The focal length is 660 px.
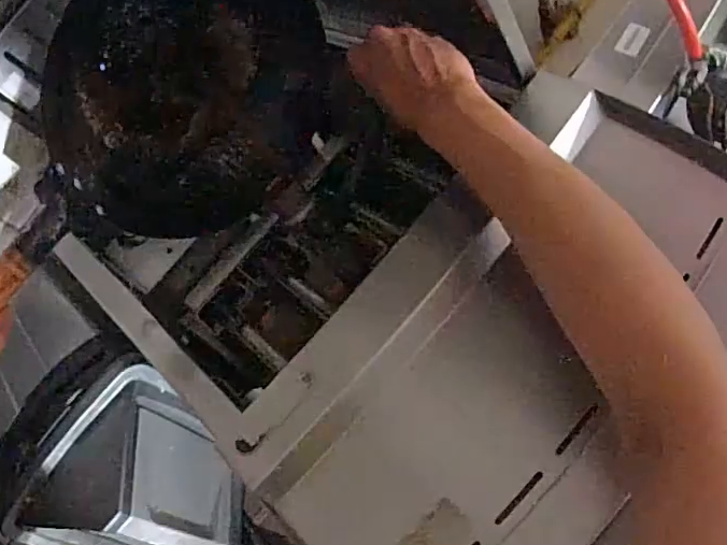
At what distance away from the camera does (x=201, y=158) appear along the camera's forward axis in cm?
69.9

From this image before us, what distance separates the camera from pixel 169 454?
2.245 feet

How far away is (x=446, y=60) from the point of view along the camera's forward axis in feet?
1.504

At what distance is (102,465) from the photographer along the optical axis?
637 mm

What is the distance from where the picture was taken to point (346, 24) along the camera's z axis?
2.227ft

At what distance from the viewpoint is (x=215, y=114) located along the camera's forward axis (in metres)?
0.671

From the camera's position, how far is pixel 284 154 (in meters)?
0.721
